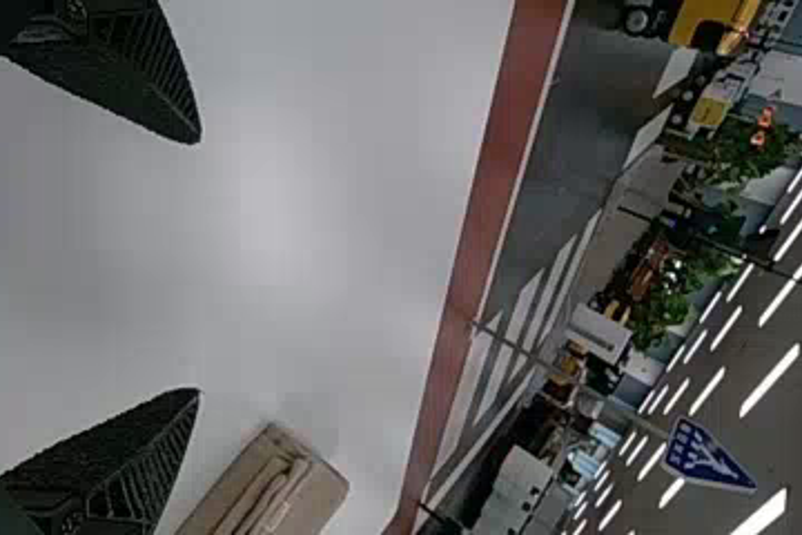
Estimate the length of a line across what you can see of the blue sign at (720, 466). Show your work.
Physical size ≈ 54.7 cm
Edge pixels: (670, 441), (755, 484)
Size in pixels = √((755 − 670)² + (484 − 441)²) = 95 px
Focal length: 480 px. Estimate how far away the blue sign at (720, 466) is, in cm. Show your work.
Distance = focal length × physical size / size in pixels = 480 × 54.7 / 95 = 276.4 cm
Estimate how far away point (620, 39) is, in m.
3.551
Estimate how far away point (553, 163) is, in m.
3.566
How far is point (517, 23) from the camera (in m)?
2.212
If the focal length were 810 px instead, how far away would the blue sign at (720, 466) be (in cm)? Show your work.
Distance = focal length × physical size / size in pixels = 810 × 54.7 / 95 = 466.4 cm
